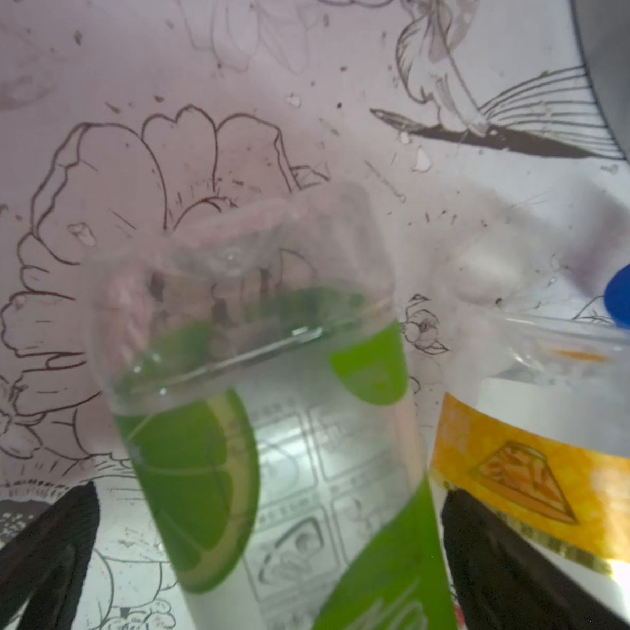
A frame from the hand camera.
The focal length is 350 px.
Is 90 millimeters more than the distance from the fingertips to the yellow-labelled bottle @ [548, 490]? Yes
